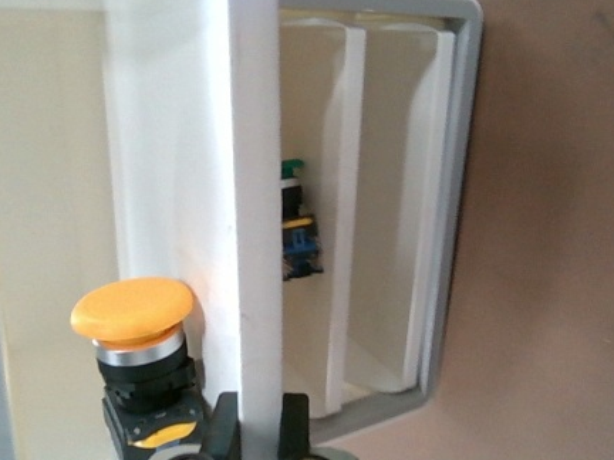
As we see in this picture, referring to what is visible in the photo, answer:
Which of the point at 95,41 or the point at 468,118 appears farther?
the point at 468,118

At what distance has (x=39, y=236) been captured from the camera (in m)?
0.245

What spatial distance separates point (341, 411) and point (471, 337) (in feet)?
0.337

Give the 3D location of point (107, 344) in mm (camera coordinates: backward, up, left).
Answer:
(-198, -42, 73)

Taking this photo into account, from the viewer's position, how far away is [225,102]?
125mm

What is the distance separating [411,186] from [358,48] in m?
0.108

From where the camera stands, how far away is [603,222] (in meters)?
0.281

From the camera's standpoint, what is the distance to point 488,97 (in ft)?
1.112

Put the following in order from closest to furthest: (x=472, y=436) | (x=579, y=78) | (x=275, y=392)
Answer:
1. (x=275, y=392)
2. (x=579, y=78)
3. (x=472, y=436)

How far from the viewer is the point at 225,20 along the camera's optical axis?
0.120 metres

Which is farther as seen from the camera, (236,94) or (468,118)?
(468,118)

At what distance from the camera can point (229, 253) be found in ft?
0.438

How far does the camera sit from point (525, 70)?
0.313 metres

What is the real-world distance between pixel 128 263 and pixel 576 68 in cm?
24.7

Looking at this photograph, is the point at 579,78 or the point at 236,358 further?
the point at 579,78

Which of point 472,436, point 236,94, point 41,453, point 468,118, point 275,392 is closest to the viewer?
point 236,94

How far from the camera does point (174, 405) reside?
204 millimetres

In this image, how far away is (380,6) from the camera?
11.57 inches

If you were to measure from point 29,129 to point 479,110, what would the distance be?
0.255 metres

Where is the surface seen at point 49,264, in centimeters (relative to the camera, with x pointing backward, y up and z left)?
(-24.9, -1.6, 11.8)

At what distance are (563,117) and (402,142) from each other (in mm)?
105

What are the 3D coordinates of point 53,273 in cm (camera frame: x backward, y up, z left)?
(-25.1, -2.0, 11.7)

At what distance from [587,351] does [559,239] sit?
6.2 cm
